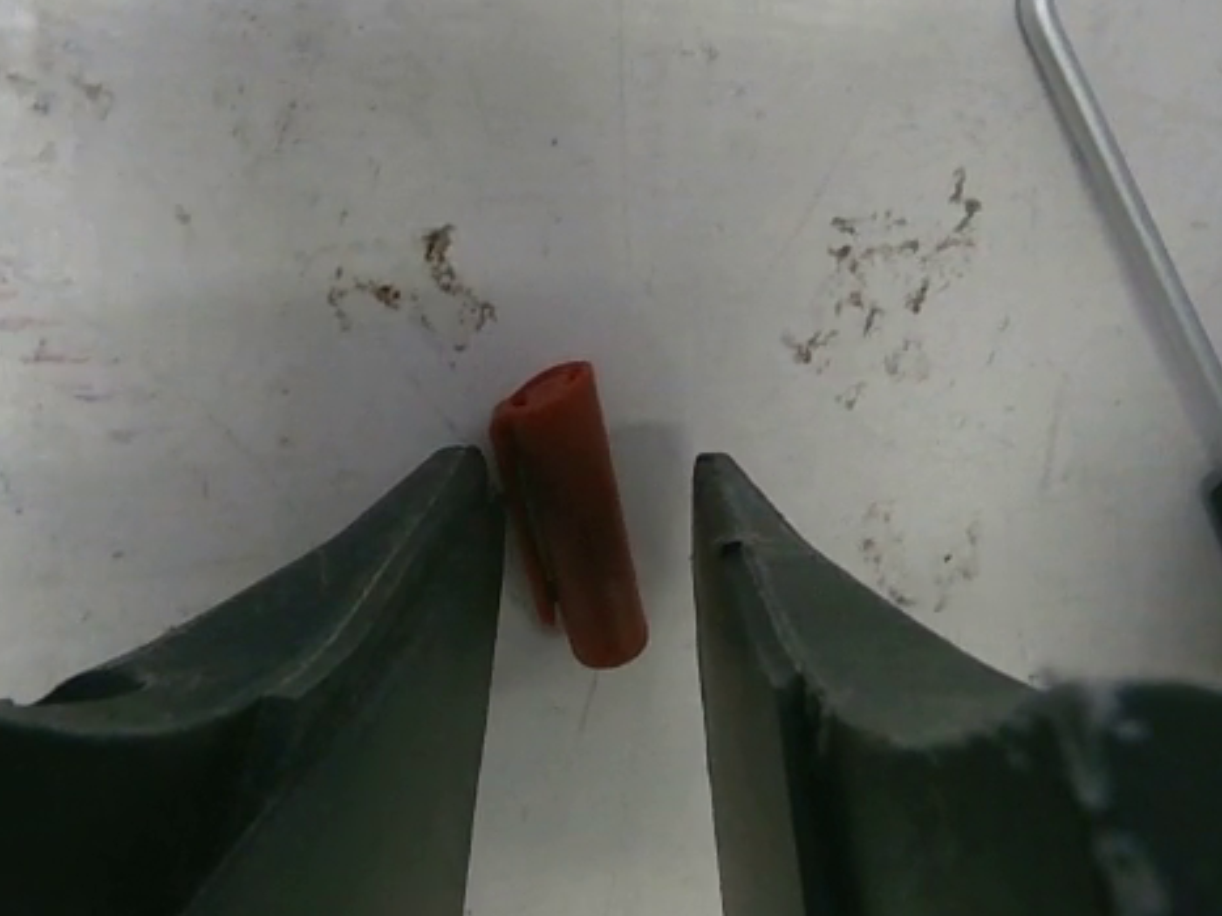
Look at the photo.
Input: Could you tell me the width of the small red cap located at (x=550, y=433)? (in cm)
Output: around 1.5 cm
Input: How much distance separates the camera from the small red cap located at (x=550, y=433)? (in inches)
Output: around 5.8 in
